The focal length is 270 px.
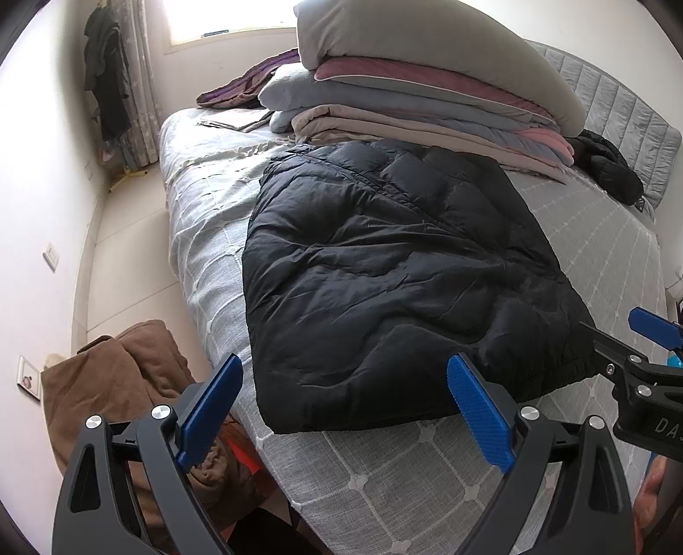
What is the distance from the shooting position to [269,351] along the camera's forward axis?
17.9 centimetres

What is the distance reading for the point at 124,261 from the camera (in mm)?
932

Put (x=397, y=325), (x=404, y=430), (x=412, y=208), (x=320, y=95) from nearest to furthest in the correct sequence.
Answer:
(x=397, y=325) < (x=404, y=430) < (x=412, y=208) < (x=320, y=95)

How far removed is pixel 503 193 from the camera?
0.911ft

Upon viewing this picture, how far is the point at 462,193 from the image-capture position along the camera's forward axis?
0.874 feet

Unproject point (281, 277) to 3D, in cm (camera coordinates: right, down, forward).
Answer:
(-4.7, 0.0, 21.0)

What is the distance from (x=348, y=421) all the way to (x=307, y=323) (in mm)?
71

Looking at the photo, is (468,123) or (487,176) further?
(468,123)

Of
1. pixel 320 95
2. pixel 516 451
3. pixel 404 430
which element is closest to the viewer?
pixel 516 451

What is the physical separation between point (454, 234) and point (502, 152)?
1.988ft

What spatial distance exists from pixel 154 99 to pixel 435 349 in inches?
87.12

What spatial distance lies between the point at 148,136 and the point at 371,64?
1767 mm

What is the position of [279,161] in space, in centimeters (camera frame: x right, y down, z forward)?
(-8.7, -16.5, 35.7)

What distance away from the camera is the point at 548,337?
0.158 meters

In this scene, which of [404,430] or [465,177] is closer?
[404,430]

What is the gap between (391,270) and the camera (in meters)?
0.211

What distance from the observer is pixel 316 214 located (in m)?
0.253

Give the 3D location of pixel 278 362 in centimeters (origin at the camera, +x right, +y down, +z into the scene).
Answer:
(-4.2, 5.6, 17.3)

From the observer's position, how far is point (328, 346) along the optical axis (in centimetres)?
17.1

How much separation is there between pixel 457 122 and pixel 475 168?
43.2 centimetres

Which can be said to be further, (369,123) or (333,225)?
(369,123)

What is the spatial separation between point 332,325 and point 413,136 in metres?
0.587

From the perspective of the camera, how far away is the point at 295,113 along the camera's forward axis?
2.015ft
